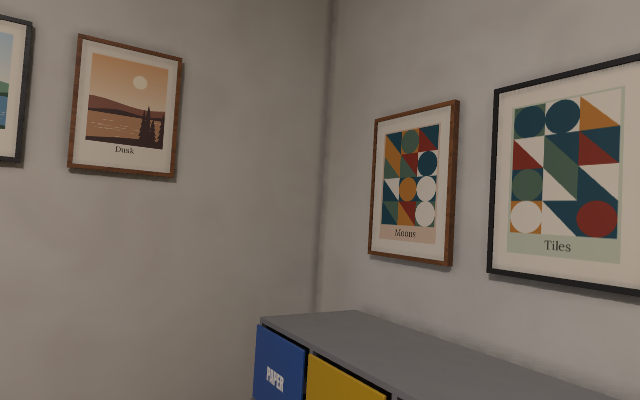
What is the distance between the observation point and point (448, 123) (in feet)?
4.313

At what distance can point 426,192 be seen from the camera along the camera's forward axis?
1370 millimetres

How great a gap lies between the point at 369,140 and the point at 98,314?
1112 mm

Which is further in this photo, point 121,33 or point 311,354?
point 121,33

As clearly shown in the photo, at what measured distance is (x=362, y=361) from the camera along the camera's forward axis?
1016 millimetres

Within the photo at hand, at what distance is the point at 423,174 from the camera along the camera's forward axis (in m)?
1.386

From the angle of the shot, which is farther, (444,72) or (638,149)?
(444,72)

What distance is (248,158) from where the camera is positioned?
5.695 feet

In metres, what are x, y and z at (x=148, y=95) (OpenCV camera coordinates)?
(-0.589, -0.359, 1.520)

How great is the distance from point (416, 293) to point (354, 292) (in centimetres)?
32.7

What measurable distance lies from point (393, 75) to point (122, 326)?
4.176ft

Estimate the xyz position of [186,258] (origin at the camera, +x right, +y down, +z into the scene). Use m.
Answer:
(-0.484, 0.212, 1.605)

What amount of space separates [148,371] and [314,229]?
82.3 cm

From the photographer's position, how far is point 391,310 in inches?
58.73

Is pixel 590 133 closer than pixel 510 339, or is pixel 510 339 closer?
pixel 590 133

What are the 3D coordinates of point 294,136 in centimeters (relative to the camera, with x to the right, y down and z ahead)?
(-10.6, -26.5, 184.6)

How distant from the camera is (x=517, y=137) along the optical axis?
1.118 meters

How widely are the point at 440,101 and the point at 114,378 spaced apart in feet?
4.578

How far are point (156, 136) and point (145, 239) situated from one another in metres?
0.359

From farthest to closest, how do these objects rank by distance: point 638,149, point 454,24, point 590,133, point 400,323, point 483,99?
point 400,323
point 454,24
point 483,99
point 590,133
point 638,149

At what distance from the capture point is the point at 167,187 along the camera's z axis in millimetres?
1571

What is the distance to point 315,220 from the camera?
74.76 inches

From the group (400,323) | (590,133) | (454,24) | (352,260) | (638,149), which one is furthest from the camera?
(352,260)
